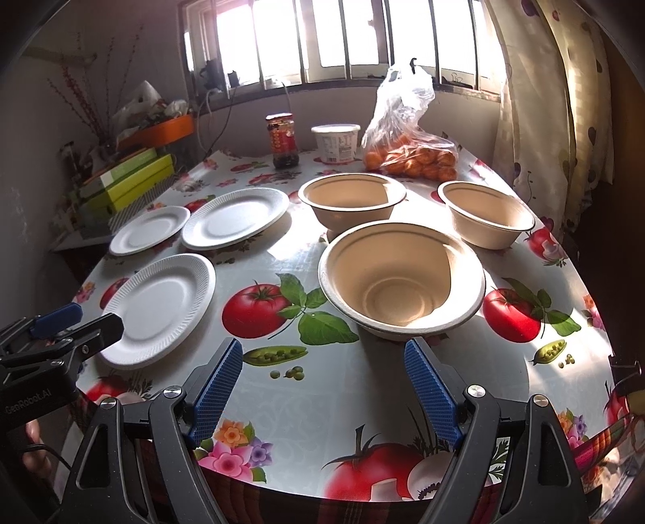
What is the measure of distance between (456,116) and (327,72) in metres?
0.440

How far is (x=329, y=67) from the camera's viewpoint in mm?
615

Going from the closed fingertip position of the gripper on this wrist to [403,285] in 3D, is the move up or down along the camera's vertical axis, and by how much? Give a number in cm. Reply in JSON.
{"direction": "up", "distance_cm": 2.6}

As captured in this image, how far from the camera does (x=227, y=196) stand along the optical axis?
1.352ft

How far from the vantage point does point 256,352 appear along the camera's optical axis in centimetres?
19.0

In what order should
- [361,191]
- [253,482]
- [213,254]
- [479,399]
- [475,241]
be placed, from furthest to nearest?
[361,191], [213,254], [475,241], [253,482], [479,399]

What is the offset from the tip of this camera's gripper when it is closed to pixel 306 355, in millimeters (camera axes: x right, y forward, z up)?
(-13, 56, -26)

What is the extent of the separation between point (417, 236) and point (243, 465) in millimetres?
236

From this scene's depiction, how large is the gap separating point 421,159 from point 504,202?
20.3 centimetres

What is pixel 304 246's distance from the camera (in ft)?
0.968

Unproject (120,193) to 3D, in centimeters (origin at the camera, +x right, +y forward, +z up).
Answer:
(-52.6, 46.4, 21.2)

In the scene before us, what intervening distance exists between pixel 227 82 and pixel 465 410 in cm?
98.3

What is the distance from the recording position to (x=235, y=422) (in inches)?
5.68

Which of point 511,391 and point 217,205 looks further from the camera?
point 217,205

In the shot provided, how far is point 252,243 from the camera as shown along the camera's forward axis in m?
0.312

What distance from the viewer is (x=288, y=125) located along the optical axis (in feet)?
1.638

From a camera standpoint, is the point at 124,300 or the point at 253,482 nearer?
the point at 253,482

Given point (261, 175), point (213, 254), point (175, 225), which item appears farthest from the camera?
point (261, 175)

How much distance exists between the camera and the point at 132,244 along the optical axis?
356mm

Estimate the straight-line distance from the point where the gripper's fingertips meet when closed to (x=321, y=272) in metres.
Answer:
0.068

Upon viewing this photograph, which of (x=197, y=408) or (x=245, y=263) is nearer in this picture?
(x=197, y=408)

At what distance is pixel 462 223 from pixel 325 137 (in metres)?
0.399

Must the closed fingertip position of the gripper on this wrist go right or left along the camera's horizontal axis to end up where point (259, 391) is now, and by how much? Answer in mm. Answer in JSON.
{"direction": "left", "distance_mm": 46}

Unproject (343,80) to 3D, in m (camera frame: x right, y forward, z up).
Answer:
(0.066, 0.589, 0.594)

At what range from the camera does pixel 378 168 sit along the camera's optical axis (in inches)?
18.68

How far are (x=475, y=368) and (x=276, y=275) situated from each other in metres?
0.209

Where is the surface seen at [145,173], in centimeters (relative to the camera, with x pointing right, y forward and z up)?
(-50.7, 53.9, 29.0)
